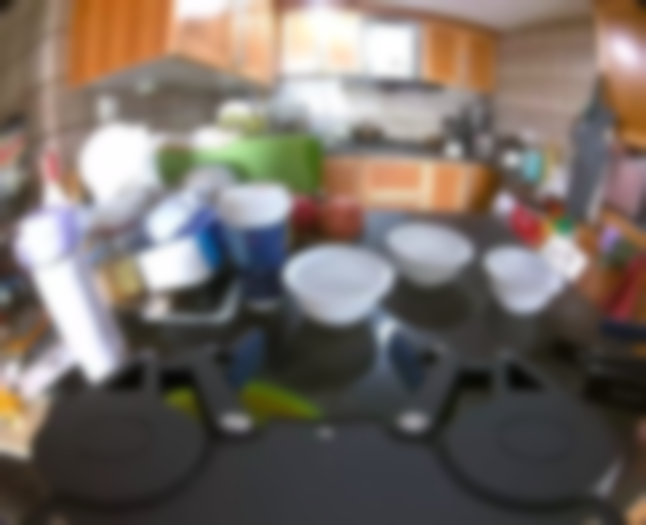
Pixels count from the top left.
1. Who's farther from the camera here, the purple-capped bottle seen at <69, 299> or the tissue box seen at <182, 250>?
The tissue box
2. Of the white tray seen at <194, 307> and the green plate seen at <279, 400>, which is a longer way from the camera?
The white tray
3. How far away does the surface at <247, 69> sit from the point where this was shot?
Approx. 1.23 metres
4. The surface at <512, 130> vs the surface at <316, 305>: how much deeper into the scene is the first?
Approx. 1.90 metres
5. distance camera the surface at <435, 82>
Approx. 2.32 metres
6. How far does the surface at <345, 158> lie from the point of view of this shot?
Approx. 2.46 metres
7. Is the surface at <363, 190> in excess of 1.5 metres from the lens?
Yes
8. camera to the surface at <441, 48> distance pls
Approx. 2.14 metres
